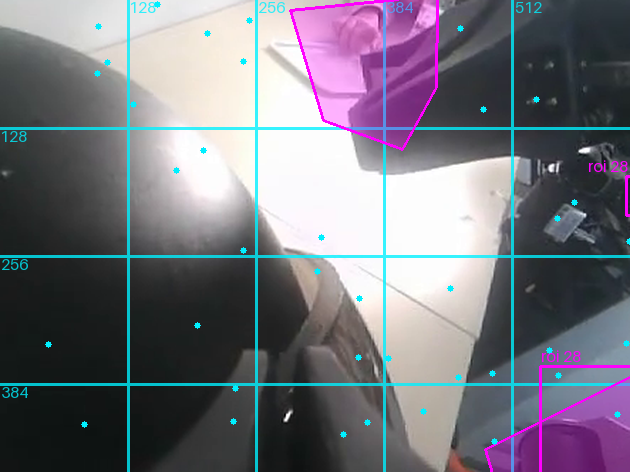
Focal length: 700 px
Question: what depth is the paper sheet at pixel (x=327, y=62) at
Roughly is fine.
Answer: roughly 1.5 meters

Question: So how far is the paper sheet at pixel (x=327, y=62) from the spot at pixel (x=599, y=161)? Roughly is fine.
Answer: roughly 0.6 meters

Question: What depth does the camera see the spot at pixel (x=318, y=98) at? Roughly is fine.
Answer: roughly 1.4 meters

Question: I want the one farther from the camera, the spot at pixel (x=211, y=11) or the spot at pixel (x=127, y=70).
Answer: the spot at pixel (x=211, y=11)

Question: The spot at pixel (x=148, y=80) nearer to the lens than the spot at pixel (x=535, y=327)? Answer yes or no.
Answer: yes

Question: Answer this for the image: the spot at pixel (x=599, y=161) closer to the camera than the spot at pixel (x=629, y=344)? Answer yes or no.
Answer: yes

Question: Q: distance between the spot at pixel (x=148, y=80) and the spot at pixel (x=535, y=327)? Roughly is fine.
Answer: roughly 1.0 meters

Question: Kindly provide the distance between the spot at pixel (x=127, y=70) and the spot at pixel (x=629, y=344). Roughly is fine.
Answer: roughly 1.0 meters

